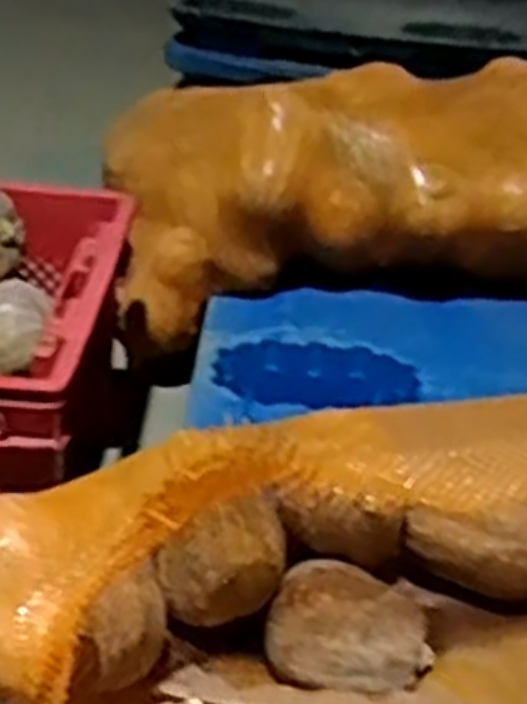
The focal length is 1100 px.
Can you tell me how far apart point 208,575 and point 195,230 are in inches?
25.25

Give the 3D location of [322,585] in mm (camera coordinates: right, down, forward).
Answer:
(48, 188, 867)

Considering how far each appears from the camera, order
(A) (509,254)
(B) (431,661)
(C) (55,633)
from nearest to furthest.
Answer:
(C) (55,633), (B) (431,661), (A) (509,254)

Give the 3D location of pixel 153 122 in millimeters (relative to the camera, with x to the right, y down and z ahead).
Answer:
(-146, -300, 1484)

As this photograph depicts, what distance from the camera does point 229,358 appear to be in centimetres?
131.2

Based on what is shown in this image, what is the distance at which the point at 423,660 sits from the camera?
2.859ft

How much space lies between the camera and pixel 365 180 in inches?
54.13

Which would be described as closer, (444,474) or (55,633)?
(55,633)

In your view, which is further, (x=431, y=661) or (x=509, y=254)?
(x=509, y=254)

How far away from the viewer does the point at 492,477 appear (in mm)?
772

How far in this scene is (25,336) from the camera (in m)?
1.115

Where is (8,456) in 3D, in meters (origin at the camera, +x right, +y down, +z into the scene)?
(-0.225, 0.092, 0.954)

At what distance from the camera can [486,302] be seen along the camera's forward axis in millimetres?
1422

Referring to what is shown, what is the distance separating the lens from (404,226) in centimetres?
138.2

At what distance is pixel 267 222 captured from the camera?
1.376 meters

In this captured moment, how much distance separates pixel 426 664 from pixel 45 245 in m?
0.657

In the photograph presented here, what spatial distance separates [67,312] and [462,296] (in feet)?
1.953

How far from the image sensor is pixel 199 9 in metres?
2.441

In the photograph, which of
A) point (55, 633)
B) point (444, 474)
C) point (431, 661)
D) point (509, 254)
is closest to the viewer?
point (55, 633)

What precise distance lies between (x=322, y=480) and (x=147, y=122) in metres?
0.873

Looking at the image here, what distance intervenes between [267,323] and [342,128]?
0.256m

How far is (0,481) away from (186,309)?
0.491m
